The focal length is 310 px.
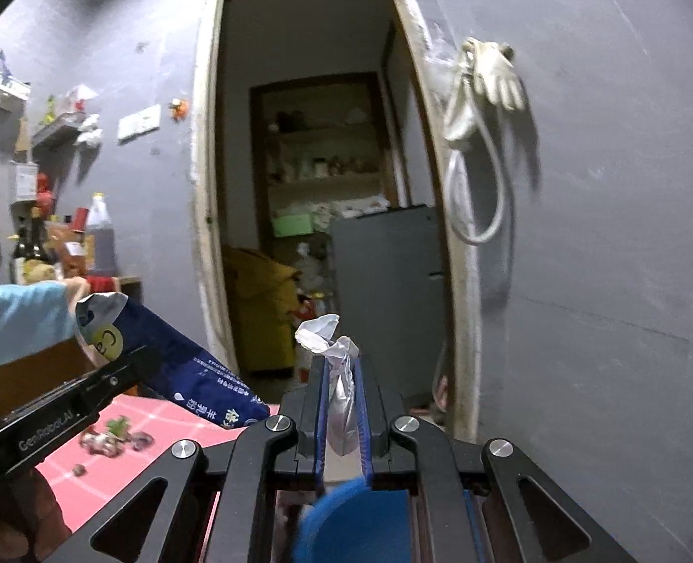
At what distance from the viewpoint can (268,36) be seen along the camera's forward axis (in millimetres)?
1351

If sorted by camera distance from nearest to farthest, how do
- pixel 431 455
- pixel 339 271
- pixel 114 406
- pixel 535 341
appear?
pixel 431 455 → pixel 114 406 → pixel 535 341 → pixel 339 271

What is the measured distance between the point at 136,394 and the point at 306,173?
5.749 feet

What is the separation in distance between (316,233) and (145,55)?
1.375m

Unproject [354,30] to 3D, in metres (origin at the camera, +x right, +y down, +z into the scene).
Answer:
(0.062, -1.526, 1.390)

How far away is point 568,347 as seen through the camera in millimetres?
514

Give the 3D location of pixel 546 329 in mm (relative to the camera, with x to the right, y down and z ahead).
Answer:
(469, 111, 600)

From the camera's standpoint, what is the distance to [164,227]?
753 mm

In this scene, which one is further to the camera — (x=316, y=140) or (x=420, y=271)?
(x=316, y=140)

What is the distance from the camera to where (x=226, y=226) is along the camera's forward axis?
0.901m

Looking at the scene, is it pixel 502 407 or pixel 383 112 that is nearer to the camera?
pixel 502 407

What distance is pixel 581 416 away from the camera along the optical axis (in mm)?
447

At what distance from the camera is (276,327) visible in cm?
171.4

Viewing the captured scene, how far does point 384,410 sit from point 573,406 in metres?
0.660

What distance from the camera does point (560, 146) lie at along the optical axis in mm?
455

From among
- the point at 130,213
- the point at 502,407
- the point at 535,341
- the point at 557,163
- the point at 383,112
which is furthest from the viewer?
the point at 383,112

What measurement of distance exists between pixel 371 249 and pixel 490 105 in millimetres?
670

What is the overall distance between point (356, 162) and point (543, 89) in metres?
1.650

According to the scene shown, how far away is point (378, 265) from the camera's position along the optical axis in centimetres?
114.7

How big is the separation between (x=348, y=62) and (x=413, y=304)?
5.866 ft

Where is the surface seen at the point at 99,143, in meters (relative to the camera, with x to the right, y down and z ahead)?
(-0.843, -0.479, 0.710)

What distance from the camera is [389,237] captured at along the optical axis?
1146 mm

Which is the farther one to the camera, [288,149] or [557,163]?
[288,149]
